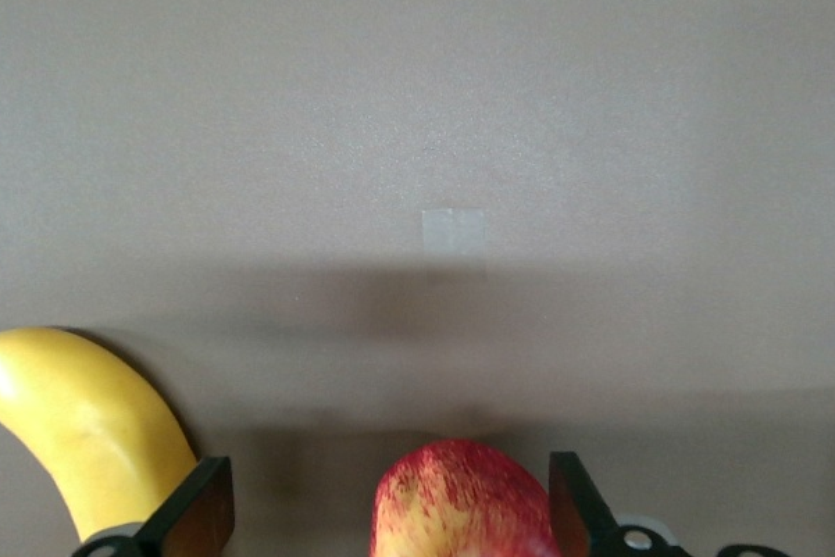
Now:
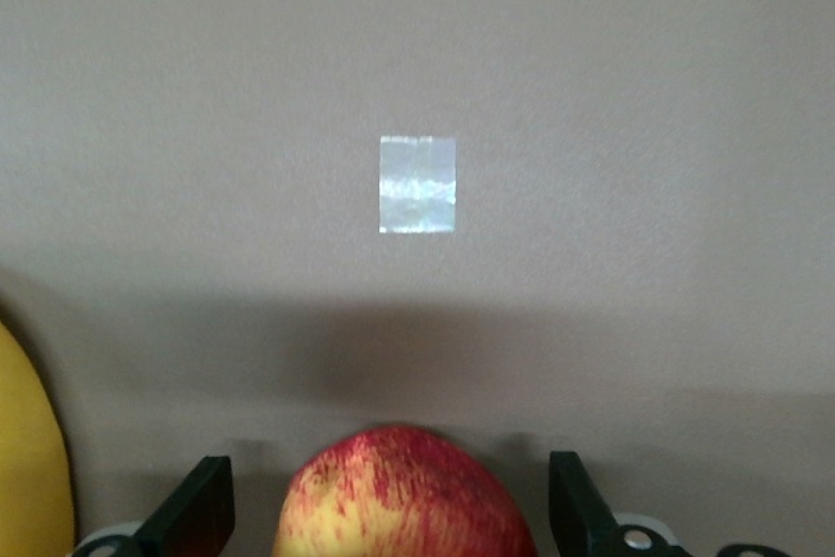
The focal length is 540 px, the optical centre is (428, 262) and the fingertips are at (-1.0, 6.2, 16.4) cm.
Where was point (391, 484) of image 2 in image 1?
[459, 491]
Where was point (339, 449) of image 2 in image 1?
[412, 461]
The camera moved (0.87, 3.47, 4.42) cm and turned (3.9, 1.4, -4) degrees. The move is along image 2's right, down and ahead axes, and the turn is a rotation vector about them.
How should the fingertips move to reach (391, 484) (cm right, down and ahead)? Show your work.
Same point in image 1: (459, 491)
Lens distortion: small
With the camera's turn undone = (459, 491) rotated by (-3.9, -1.4, 4) degrees = (429, 537)
Parallax in y = 537 - 484 = 53 px
Pixels from centre = 537 - 262 = 275 px
Depth = (focal length × move down - pixels from centre × move ahead) / parallax = (540 × 3.47 - 275 × 4.42) / 53 = (1873.8 - 1215.5) / 53 = 658.3 / 53 = 12.4 cm
Right of the camera = (x - centre x) × depth / focal length = (391 - 428) × 12.4 / 540 = -0.8 cm
Down from the camera = (y - centre y) × depth / focal length = (484 - 262) × 12.4 / 540 = 5.1 cm
From the fingertips = (right, down, depth) - fingertips = (-0.8, 5.1, 12.4) - (-1.0, 6.2, 16.4) = (0.2, -1.1, -4.0) cm
Would closing now pinch that exact spot? maybe
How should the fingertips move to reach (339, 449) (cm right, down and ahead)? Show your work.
Same point in image 1: (412, 461)
Lens distortion: small
With the camera's turn undone = (412, 461) rotated by (-3.9, -1.4, 4) degrees = (383, 502)
Parallax in y = 502 - 449 = 53 px
Pixels from centre = 502 - 262 = 240 px
Depth = (focal length × move down - pixels from centre × move ahead) / parallax = (540 × 3.47 - 240 × 4.42) / 53 = (1873.8 - 1060.8) / 53 = 813 / 53 = 15.3 cm
Right of the camera = (x - centre x) × depth / focal length = (339 - 428) × 15.3 / 540 = -2.5 cm
Down from the camera = (y - centre y) × depth / focal length = (449 - 262) × 15.3 / 540 = 5.3 cm
From the fingertips = (right, down, depth) - fingertips = (-2.5, 5.3, 15.3) - (-1.0, 6.2, 16.4) = (-1.5, -0.9, -1.1) cm
Would closing now pinch that exact spot? maybe
